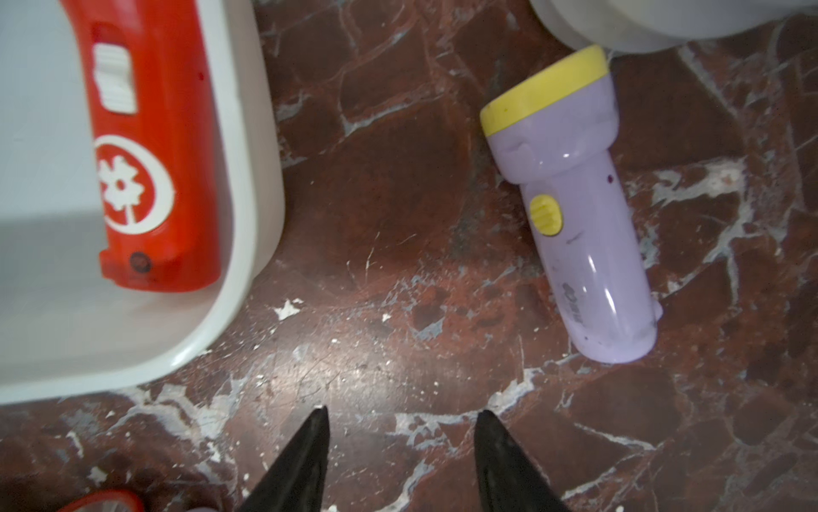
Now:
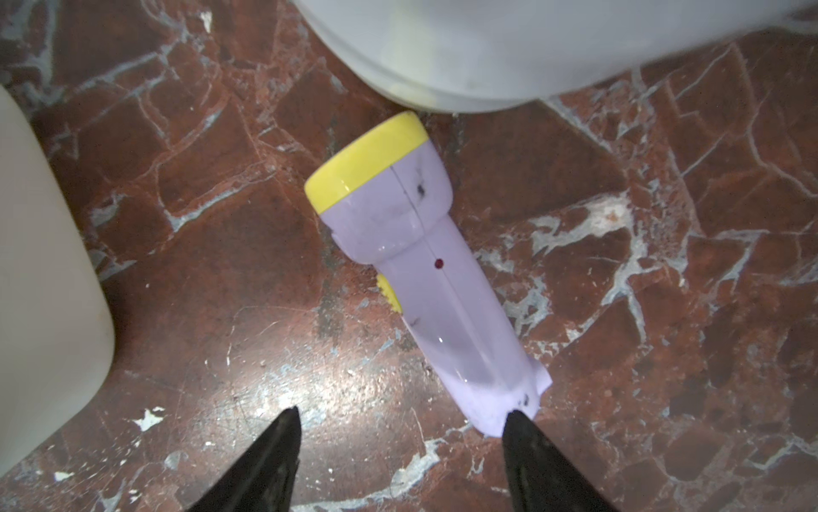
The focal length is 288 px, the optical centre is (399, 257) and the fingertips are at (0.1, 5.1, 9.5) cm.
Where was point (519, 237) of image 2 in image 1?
[642, 187]
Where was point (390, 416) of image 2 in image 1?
[498, 339]
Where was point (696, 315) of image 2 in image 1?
[785, 285]
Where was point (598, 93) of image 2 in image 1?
[736, 62]
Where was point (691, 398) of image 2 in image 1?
[768, 365]
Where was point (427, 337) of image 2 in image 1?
[576, 257]
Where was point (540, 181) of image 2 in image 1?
[670, 137]
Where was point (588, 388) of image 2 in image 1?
[677, 340]
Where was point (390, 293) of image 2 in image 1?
[554, 208]
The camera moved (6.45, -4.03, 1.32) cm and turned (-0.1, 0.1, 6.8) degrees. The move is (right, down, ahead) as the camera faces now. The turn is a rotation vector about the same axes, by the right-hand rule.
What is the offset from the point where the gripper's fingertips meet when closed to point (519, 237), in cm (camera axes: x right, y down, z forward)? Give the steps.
Match in image 1: (642, 187)
Lens distortion: small
With the camera's turn undone = (642, 187) rotated by (0.1, -0.1, -6.8) degrees = (631, 158)
Disparity in x = 631 - 519 = 112 px
Pixels from centre = 631 - 399 = 232 px
Depth = (focal length × move right - pixels from centre × move ahead) / disparity = (288 × 6.45 - 232 × 1.32) / 112 = (1857.6 - 306.24) / 112 = 1551.36 / 112 = 13.9 cm
Right of the camera = (x - centre x) × depth / focal length = (519 - 399) × 13.9 / 288 = 5.8 cm
Down from the camera = (y - centre y) × depth / focal length = (237 - 257) × 13.9 / 288 = -1.0 cm
From the fingertips = (right, down, depth) - fingertips = (5.8, -1.0, 13.9) - (0.1, 5.1, 9.5) = (5.7, -6.1, 4.4) cm
If I closed now, would that point be between the fingertips? no
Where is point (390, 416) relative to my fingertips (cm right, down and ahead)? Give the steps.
Match in image 1: (498, 339)
Lens distortion: small
With the camera's turn undone = (498, 339) rotated by (0.1, -0.1, -6.8) degrees = (506, 326)
Disparity in x = 506 - 390 = 116 px
Pixels from centre = 506 - 399 = 107 px
Depth = (focal length × move right - pixels from centre × move ahead) / disparity = (288 × 6.45 - 107 × 1.32) / 116 = (1857.6 - 141.24) / 116 = 1716.36 / 116 = 14.8 cm
Right of the camera ≈ -0.5 cm
Down from the camera ≈ 7.6 cm
From the fingertips = (right, down, depth) - fingertips = (-0.5, 7.6, 14.8) - (0.1, 5.1, 9.5) = (-0.6, 2.5, 5.3) cm
If I closed now, would that point be between the fingertips? no
